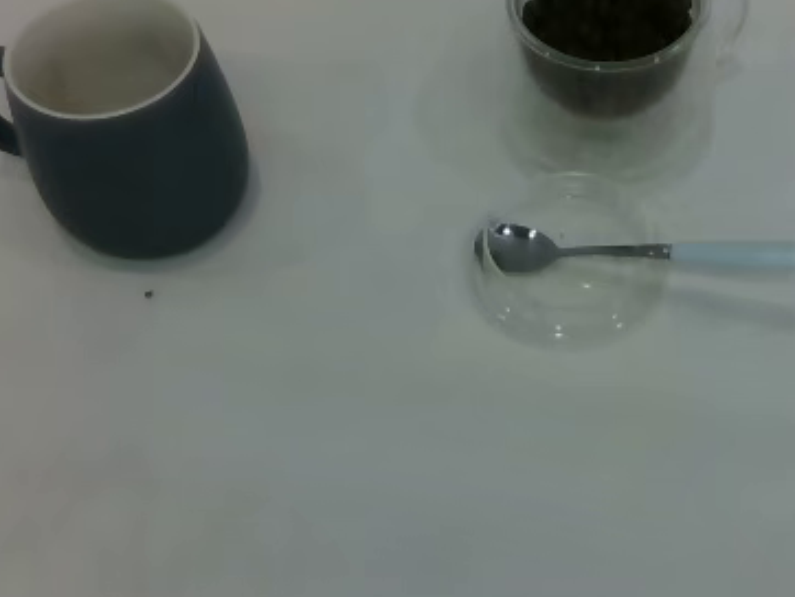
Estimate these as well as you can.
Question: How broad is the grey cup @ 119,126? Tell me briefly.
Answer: Something like 9.2cm.

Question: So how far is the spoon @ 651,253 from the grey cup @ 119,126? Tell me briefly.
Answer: 23.1cm

